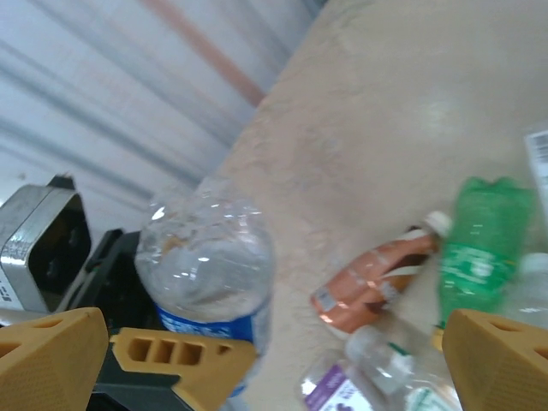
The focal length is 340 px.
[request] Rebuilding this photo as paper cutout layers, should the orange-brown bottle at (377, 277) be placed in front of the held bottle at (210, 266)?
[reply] no
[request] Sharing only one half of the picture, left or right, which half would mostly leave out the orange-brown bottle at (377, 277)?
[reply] left
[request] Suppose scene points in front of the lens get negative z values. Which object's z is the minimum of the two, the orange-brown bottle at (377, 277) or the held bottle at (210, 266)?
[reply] the orange-brown bottle
